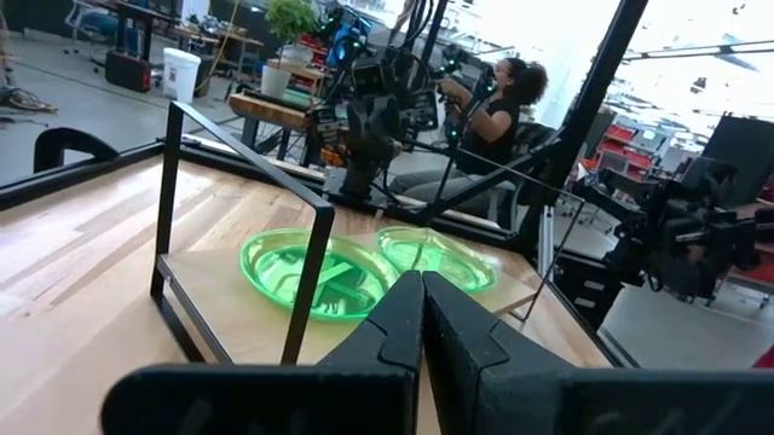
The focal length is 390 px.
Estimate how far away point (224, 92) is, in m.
5.01
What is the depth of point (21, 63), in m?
4.26
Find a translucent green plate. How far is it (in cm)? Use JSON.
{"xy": [417, 249], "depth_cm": 53.7}
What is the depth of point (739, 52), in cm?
370.7
